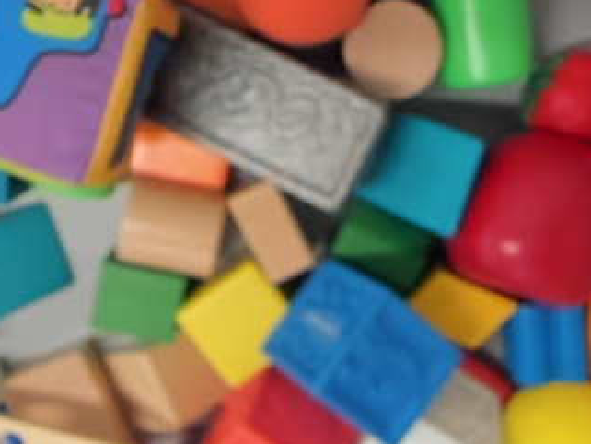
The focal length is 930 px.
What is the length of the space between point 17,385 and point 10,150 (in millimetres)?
177

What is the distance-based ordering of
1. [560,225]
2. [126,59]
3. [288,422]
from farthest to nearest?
[288,422] > [560,225] > [126,59]

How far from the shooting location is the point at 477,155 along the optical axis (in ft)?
1.347

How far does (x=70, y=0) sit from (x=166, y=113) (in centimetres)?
9.1

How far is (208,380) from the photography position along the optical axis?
485 mm

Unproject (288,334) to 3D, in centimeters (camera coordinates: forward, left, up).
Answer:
(43.1, 0.4, -4.8)

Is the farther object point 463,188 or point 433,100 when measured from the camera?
point 433,100

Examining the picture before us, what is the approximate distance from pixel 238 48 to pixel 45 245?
0.454ft

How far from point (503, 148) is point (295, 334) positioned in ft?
0.376

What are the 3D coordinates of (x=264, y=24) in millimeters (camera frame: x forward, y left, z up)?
(394, 12, 74)

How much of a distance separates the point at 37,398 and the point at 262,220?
0.140 metres

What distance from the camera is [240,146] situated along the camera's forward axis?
41.1 centimetres

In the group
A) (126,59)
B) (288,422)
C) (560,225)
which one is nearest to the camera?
(126,59)

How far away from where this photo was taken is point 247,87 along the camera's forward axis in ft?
1.330

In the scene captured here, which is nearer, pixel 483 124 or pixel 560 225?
pixel 560 225

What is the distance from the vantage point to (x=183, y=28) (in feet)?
1.328

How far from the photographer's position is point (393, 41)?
0.412 metres

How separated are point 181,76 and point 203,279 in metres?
0.107

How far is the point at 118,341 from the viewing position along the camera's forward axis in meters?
0.493

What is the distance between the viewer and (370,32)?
0.412 meters

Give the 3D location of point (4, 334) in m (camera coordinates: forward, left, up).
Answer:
(0.494, 0.139, -0.054)

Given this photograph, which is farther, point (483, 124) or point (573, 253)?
point (483, 124)

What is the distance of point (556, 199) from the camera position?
1.339 ft
